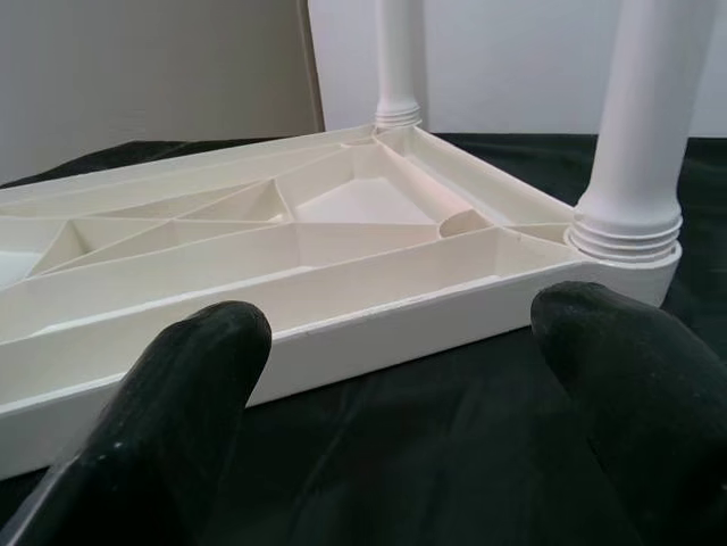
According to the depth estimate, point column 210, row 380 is 0.072 m from the camera.
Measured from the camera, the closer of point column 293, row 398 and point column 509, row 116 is point column 293, row 398.
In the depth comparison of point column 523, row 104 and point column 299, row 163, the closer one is point column 299, row 163.
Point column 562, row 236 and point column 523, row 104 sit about 0.288 m from each other.
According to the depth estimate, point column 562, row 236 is 0.226 m from the camera.
